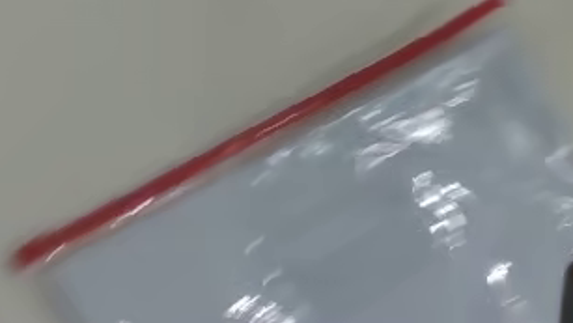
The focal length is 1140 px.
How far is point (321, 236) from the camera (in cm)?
62.0
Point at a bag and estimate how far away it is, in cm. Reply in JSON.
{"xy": [333, 310], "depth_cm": 60.6}
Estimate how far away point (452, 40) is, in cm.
68.1
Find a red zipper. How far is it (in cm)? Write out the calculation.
Position in the image: (260, 127)
Endpoints: (12, 262), (504, 2)
Size in the image = √((504 - 12)² + (262 - 2)²) = 556 px
Actual size ≈ 32.0 cm
Depth = focal length · actual size / size in the image = 1140 · 32.0 / 556 = 65.6 cm
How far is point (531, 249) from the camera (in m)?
0.645
